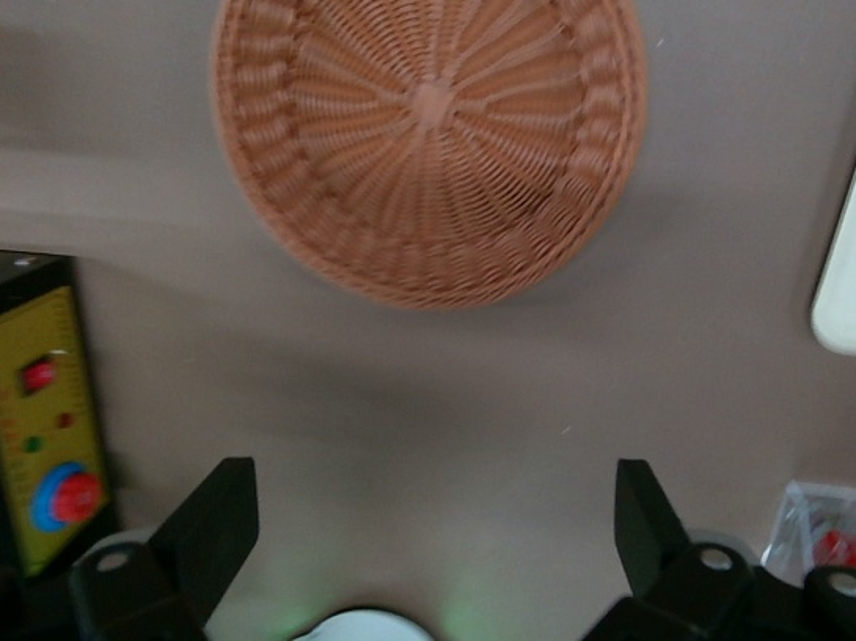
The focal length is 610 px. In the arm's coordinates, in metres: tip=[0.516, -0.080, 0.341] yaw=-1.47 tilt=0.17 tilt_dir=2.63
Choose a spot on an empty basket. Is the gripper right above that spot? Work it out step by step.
Empty basket: at (429, 91)
Going straight down, the gripper lands at: (508, 215)
Error right in the picture ~ -0.059 m
Error up in the picture ~ 0.091 m
Picture right, in the arm's axes = (cos(yaw), sin(yaw)) = (cos(-1.47), sin(-1.47)) = (0.101, -0.995)
Picture up, in the arm's axes = (-sin(yaw), cos(yaw)) = (0.995, 0.101)
Move = error right * picture right + error up * picture up = -0.059 * (0.101, -0.995) + 0.091 * (0.995, 0.101) = (0.085, 0.068) m
New position = tip + move = (0.516, -0.080) + (0.085, 0.068) = (0.601, -0.012) m
Length of the move = sqrt(0.085**2 + 0.068**2) = 0.109 m
Lined up (within 0.02 m)? 0.109 >= 0.02, so no
